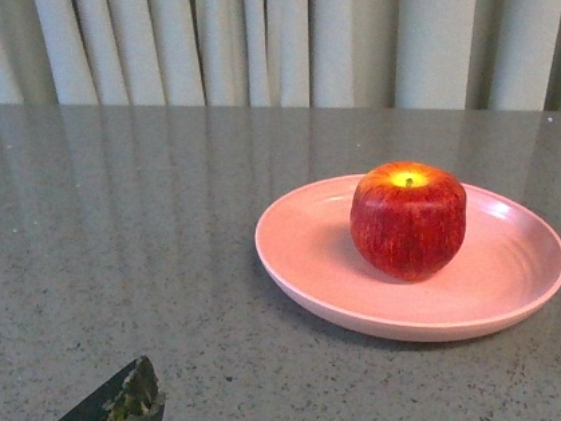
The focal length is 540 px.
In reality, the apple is 0.070 m wide.
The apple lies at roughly 0.304 m from the camera.
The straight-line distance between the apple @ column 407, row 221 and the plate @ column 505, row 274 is 0.086 m.
